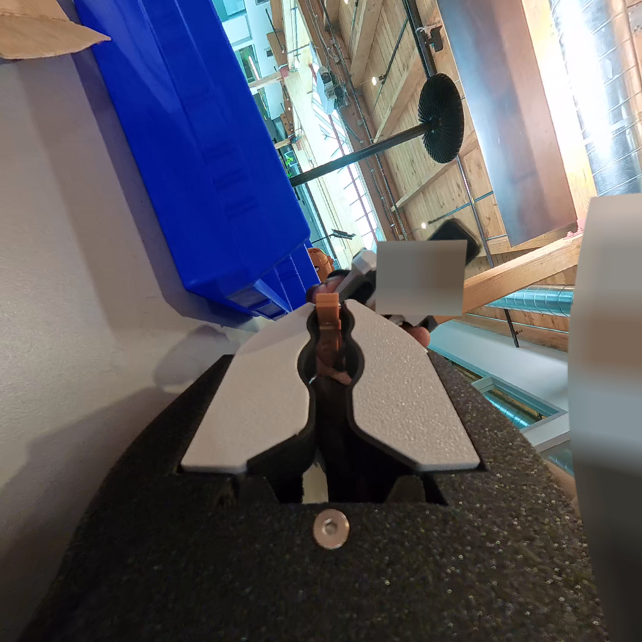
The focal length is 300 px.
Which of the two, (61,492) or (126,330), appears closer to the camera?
(61,492)

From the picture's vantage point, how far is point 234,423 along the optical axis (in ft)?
0.240

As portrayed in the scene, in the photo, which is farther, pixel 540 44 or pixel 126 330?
pixel 540 44

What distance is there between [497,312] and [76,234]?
5.148m

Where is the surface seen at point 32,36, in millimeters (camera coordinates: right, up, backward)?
(-123, 121, -135)

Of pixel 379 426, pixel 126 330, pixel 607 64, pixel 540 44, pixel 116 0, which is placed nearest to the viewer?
pixel 379 426

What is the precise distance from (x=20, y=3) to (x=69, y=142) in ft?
0.231

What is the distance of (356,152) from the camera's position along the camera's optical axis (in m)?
1.575

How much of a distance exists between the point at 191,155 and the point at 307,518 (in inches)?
10.06

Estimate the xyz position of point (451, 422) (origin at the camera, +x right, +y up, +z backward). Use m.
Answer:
(0.032, -0.025, -0.071)

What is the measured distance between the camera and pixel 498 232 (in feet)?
12.345

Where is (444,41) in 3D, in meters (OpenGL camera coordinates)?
(1.364, 3.044, -3.238)

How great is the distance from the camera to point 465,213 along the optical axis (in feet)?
13.997

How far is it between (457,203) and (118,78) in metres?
4.940

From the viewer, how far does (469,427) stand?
0.227 feet

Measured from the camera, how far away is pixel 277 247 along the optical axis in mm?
212

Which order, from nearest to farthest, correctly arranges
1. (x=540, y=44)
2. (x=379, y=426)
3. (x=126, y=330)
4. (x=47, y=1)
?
(x=379, y=426)
(x=126, y=330)
(x=47, y=1)
(x=540, y=44)

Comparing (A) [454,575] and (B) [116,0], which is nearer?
(A) [454,575]

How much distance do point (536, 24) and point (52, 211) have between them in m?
2.887

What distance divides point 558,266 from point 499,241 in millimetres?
1758

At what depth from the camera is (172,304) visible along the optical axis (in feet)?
0.647

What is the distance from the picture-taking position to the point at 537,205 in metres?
2.049

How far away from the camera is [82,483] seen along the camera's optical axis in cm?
9.2
